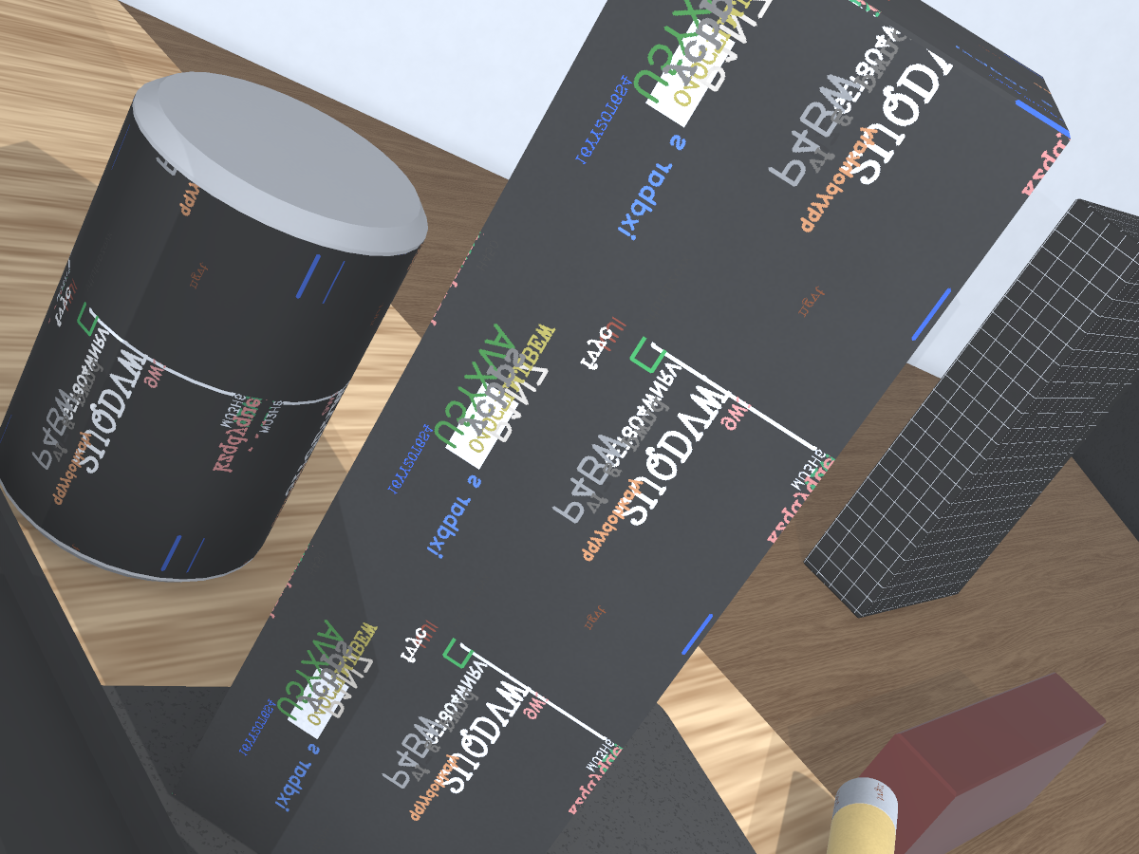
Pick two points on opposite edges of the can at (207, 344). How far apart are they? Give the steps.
True size ≈ 12.6 cm
Edge pixels: (115, 573), (305, 104)
Size in pixels = sqrt((305 - 115)^2 + (573 - 104)^2) = 506 px
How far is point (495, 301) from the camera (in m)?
0.243
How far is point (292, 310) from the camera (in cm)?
31.7
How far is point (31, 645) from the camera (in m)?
0.311
